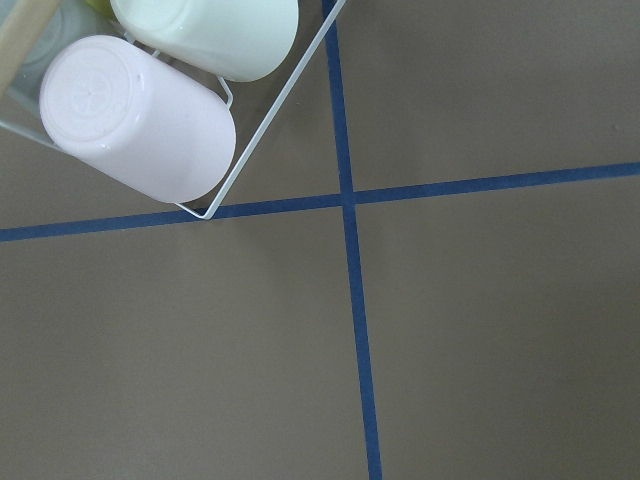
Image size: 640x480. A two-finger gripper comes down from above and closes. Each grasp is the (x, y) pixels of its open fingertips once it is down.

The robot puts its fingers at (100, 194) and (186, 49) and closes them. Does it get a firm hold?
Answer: Yes

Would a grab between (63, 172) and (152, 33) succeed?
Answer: Yes

